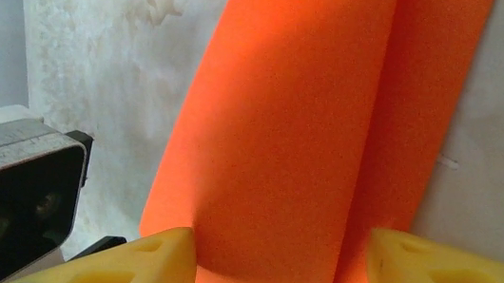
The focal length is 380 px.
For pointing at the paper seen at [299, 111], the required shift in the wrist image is up.
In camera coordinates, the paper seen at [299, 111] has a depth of 3 inches.
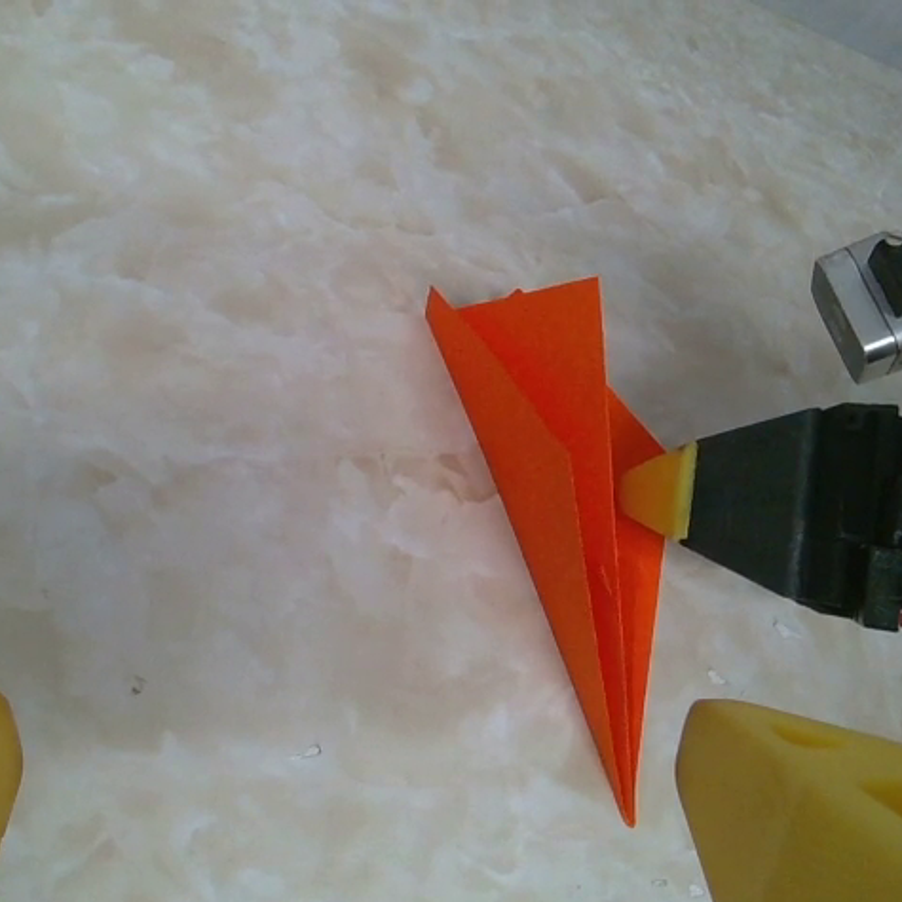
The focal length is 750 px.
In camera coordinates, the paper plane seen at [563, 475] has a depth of 10 inches.
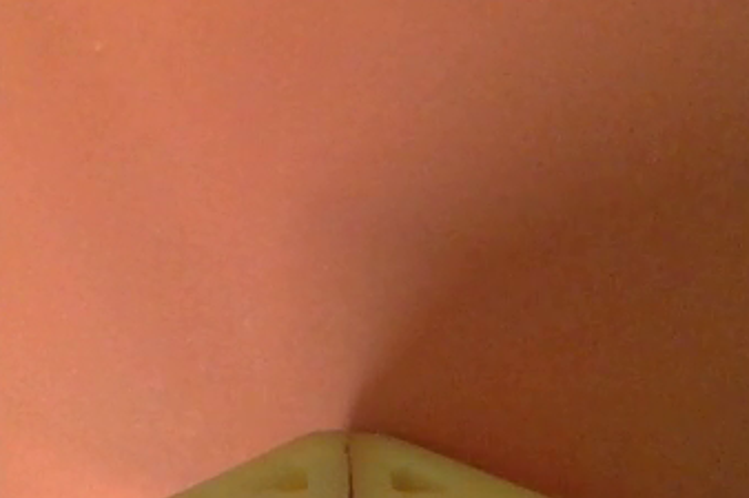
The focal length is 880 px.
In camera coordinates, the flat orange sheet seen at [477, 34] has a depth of 3 inches.
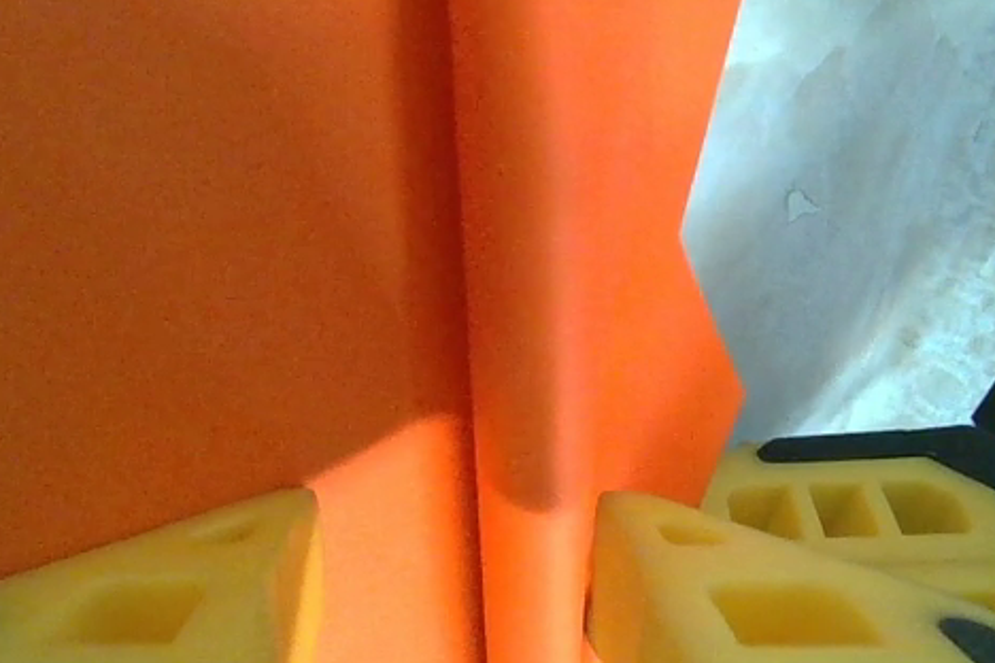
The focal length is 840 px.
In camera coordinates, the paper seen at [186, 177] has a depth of 3 inches.
